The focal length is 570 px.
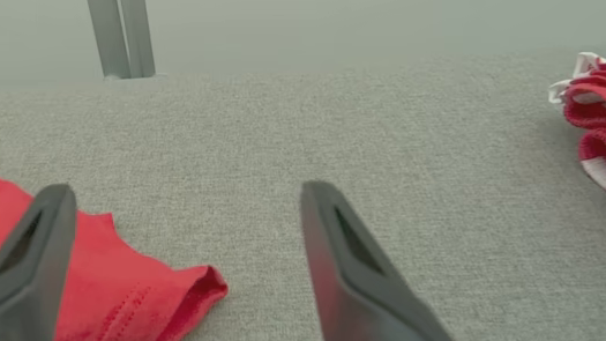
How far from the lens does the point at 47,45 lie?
720 millimetres

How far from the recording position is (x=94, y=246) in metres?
0.240

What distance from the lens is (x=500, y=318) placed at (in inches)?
9.64

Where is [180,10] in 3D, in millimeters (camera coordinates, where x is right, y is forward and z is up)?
(-154, 712, 204)

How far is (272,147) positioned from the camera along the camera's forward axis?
34.2cm

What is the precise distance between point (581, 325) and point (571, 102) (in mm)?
141

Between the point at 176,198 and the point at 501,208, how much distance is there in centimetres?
15.8

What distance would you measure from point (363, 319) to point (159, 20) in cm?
69.4

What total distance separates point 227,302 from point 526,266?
127mm

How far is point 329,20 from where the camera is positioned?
0.746 meters

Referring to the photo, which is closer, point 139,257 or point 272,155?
point 139,257

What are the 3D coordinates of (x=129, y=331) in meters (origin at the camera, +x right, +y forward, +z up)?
(-0.062, 0.200, -0.059)

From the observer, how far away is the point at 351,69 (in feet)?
1.510

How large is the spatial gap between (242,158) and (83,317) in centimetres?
15.2

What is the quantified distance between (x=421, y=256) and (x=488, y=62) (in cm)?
24.1

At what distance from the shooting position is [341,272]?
8.9cm

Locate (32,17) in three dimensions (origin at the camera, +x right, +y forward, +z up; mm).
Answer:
(-355, 697, 204)

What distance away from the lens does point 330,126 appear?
1.191ft

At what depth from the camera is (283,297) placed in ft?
0.802
